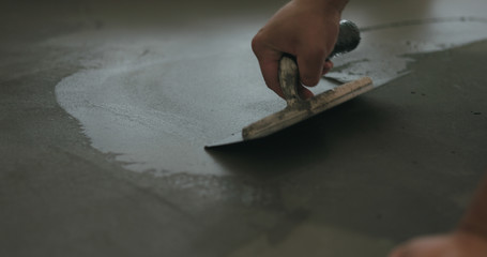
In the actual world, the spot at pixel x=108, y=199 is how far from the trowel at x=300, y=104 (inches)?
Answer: About 10.3 inches.
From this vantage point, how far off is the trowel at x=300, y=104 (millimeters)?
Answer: About 824 millimeters.
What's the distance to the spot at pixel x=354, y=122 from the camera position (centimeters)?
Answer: About 85.9 centimeters.
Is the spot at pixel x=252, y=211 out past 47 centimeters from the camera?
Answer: Yep.
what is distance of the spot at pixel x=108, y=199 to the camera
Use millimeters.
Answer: About 714 millimeters.
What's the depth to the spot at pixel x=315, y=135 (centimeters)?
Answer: About 83.0 centimeters.
